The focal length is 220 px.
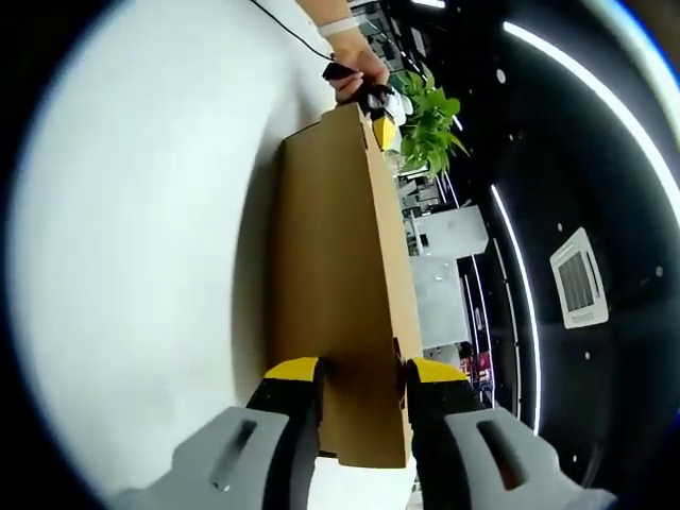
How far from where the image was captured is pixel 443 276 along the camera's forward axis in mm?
1068

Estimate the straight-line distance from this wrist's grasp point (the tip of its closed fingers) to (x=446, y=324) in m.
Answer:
0.994

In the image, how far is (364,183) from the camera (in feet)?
0.461

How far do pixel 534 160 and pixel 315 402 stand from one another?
146.85 inches

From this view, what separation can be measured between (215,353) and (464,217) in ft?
18.507

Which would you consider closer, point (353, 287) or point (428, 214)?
point (353, 287)

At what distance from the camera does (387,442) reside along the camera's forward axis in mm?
84

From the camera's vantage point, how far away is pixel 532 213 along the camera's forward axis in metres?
2.722

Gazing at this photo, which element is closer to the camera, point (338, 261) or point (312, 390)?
point (312, 390)

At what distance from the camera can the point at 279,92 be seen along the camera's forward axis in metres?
0.228

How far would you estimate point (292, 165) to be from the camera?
188 mm

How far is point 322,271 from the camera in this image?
13.2cm

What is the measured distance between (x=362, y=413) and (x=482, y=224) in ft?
18.815

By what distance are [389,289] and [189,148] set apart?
0.160 meters

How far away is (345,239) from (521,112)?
376.5 centimetres

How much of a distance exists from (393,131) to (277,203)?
18.6 centimetres

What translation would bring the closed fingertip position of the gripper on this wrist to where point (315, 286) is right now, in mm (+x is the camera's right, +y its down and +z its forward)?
(-35, -39, 3)

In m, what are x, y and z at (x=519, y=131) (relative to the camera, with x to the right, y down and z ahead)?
(2.519, -1.983, 2.323)

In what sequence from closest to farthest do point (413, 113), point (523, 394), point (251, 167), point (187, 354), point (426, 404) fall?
1. point (426, 404)
2. point (187, 354)
3. point (251, 167)
4. point (413, 113)
5. point (523, 394)

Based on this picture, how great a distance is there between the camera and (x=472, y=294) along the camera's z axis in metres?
5.322

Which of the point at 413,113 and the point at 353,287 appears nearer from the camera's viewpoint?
the point at 353,287

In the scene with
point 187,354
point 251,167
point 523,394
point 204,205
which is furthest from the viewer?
point 523,394

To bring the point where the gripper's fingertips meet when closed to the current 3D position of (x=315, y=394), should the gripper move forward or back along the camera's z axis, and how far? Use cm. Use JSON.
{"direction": "back", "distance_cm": 5.1}

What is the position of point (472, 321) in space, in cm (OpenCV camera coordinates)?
(312.0, 165.5, 525.7)

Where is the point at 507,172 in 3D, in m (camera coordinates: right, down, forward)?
(2.745, -1.576, 3.145)

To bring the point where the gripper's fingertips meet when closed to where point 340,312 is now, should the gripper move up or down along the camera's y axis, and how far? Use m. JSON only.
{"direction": "up", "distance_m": 0.027}

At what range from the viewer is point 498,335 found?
4.618 meters
